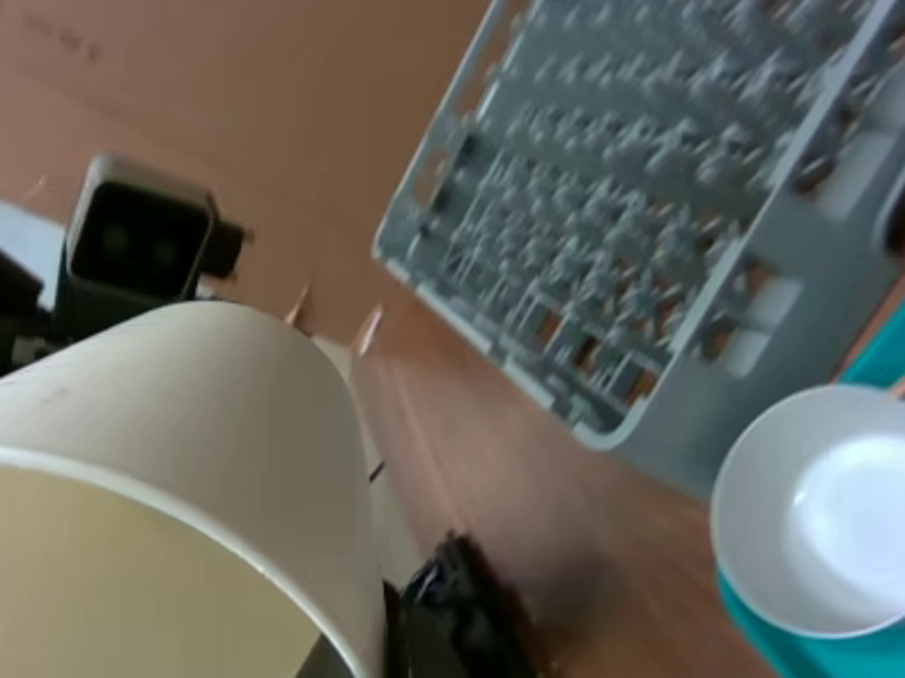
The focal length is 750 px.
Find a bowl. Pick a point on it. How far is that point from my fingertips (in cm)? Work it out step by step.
Where the fingertips would meet: at (380, 647), depth ≈ 9.5 cm
Bowl: at (844, 534), depth ≈ 38.0 cm
Ahead = object depth − fingertip depth = 38.0 − 9.5 = 28.5 cm
Right of the fingertips ≈ 23.8 cm
Down from the fingertips ≈ 4.8 cm
Total distance = √(ahead² + right² + down²) = √(28.5² + 23.8² + 4.8²) = 37.4 cm
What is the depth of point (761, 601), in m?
0.366
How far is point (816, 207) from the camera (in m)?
0.382
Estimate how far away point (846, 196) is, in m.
0.386
